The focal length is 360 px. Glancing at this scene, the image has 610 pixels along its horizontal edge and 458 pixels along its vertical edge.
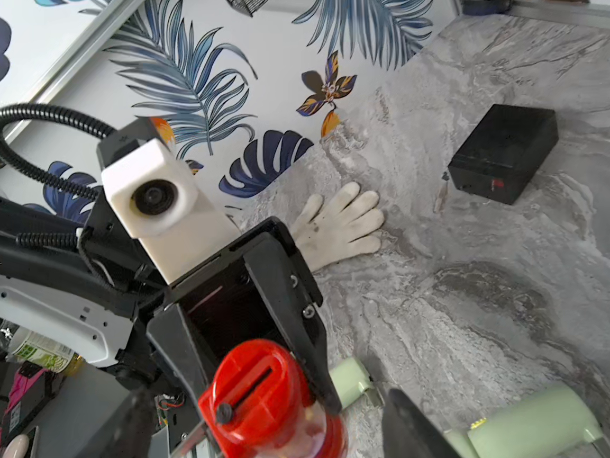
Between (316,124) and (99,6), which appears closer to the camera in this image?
(99,6)

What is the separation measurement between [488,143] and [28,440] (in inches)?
36.51

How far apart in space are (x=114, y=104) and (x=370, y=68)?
1.679 feet

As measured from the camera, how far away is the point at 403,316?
43.9cm

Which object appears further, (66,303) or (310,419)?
(66,303)

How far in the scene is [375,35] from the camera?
0.712m

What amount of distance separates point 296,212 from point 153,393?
35.1cm

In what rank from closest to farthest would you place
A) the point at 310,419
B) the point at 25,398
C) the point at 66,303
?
the point at 310,419, the point at 66,303, the point at 25,398

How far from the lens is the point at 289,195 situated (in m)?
0.686

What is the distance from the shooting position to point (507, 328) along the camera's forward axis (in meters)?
0.378

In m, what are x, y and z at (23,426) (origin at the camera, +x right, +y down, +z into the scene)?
(-0.587, 0.383, 0.699)

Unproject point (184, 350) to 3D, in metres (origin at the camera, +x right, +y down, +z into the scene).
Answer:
(-0.056, 0.052, 0.162)

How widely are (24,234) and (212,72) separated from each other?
0.449 metres

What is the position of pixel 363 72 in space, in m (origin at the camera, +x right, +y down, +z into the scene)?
(0.117, -0.307, 0.744)

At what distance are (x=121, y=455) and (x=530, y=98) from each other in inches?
23.24

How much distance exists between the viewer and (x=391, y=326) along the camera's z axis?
43.9 cm

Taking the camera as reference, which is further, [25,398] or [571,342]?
[25,398]

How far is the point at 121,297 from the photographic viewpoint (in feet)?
1.006

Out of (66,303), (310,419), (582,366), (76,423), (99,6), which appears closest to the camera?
(310,419)

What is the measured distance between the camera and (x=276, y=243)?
0.193 m

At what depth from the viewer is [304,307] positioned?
0.182 meters

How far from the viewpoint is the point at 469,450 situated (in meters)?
0.311

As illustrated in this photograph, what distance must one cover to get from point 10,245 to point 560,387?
18.39 inches
